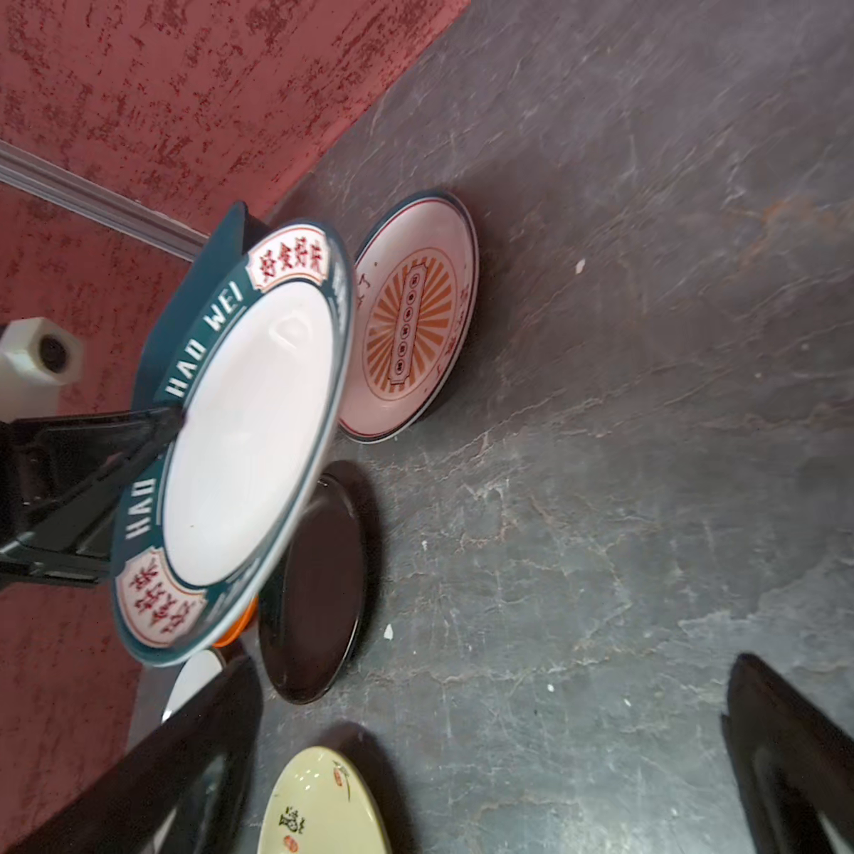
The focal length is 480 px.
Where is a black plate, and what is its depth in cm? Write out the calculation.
Pixel: (311, 600)
Opposite edges: (274, 685), (358, 518)
Apparent span = sqrt((358 - 274)^2 + (685 - 518)^2) = 187 px
Real span: about 13.9 cm
Depth = focal length * real span / apparent span = 480 * 13.9 / 187 = 35.7 cm
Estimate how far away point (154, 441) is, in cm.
24.8
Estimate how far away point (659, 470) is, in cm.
21.1
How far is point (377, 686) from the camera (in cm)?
30.5
